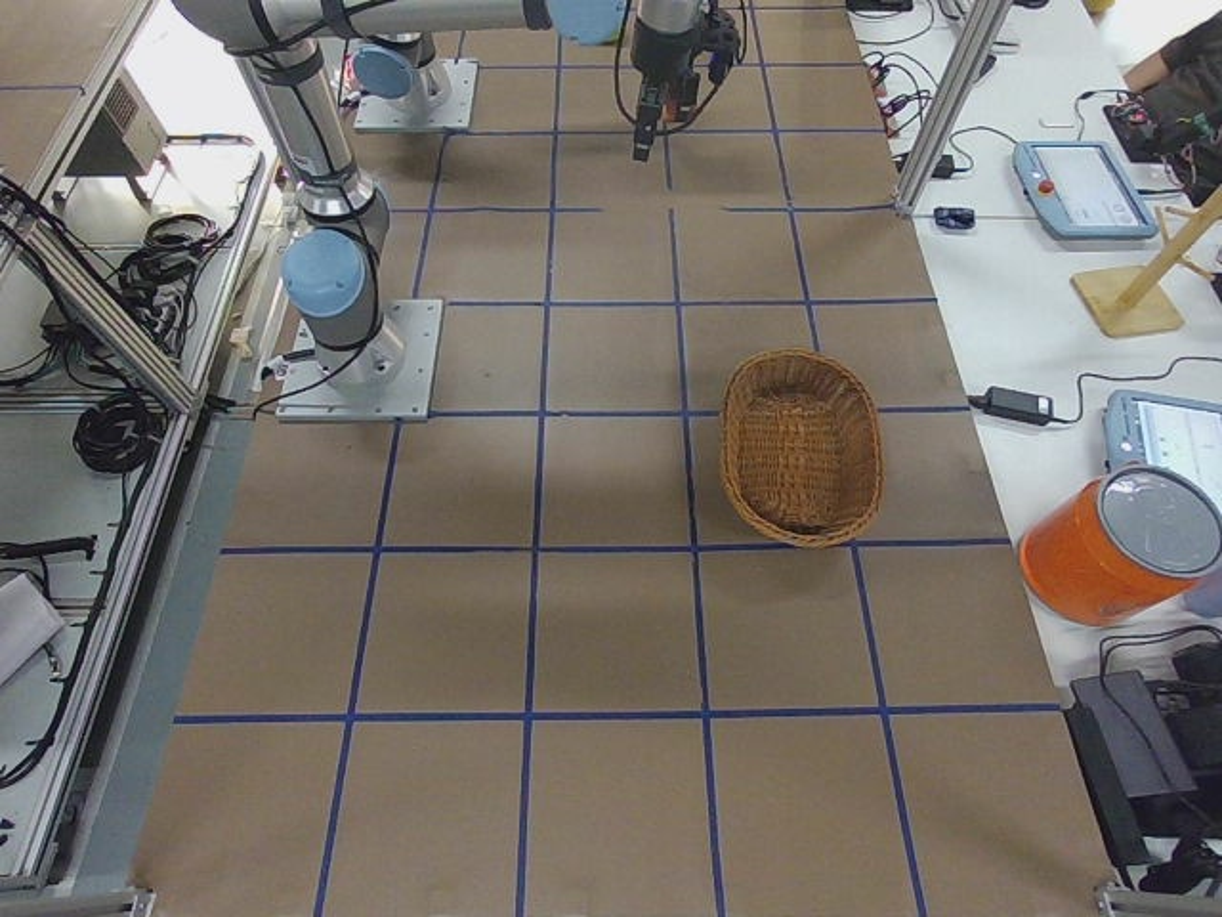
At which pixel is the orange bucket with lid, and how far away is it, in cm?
(1133, 543), 91.9 cm
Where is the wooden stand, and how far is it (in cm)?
(1133, 300), 136.6 cm
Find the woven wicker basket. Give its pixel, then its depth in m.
(802, 447), 1.126 m
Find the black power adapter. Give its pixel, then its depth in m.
(995, 400), 1.263 m
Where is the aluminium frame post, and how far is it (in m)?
(980, 41), 1.101 m
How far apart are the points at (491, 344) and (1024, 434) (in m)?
0.96
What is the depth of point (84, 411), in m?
1.94
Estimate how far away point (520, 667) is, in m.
0.98
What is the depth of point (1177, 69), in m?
1.84
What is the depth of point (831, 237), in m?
1.39
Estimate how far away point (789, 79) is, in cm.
163.9
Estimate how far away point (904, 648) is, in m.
0.99
